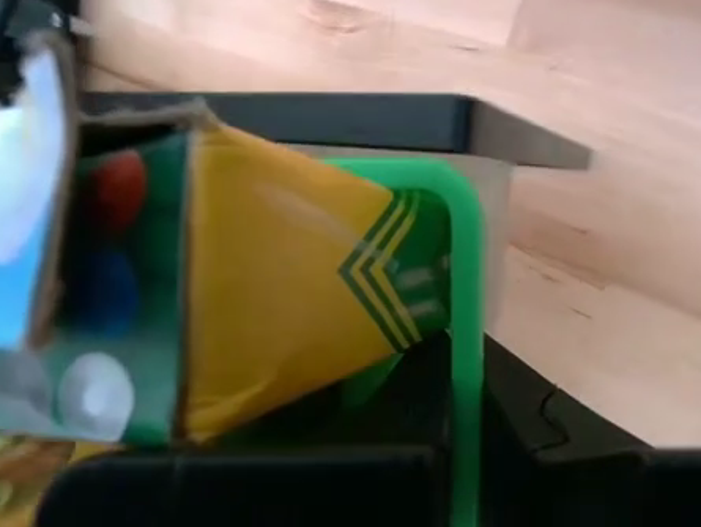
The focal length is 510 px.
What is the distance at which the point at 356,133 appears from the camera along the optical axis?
10.1 cm

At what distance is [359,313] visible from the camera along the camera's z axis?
0.261ft

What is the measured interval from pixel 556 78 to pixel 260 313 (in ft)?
0.77

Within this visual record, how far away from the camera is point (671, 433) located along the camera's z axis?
24.0 cm

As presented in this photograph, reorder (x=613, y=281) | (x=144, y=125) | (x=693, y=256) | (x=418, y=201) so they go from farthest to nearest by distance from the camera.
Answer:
(x=613, y=281)
(x=693, y=256)
(x=418, y=201)
(x=144, y=125)

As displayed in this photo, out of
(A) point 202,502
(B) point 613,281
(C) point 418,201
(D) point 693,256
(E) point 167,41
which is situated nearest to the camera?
(A) point 202,502

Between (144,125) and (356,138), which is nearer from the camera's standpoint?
(144,125)

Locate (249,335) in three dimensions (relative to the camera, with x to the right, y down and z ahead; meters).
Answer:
(-0.012, 0.009, 0.066)

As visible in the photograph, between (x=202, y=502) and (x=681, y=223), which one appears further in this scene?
(x=681, y=223)

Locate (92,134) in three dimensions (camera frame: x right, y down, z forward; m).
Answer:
(-0.030, -0.015, 0.062)

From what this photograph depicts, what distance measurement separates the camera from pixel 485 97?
0.877 feet

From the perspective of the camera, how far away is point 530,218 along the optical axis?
0.26 metres

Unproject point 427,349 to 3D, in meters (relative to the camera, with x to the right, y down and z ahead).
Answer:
(0.014, 0.015, 0.090)

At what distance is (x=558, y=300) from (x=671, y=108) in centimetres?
10.8

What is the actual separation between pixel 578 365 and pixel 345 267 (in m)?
0.23

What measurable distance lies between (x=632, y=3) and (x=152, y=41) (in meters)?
0.33

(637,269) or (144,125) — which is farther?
(637,269)

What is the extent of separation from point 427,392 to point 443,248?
2.6 cm

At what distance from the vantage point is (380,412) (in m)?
0.07

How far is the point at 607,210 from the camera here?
24.2 cm

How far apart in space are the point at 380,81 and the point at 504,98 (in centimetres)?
7.7

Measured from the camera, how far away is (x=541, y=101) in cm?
25.1

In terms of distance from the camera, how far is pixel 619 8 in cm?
22.5
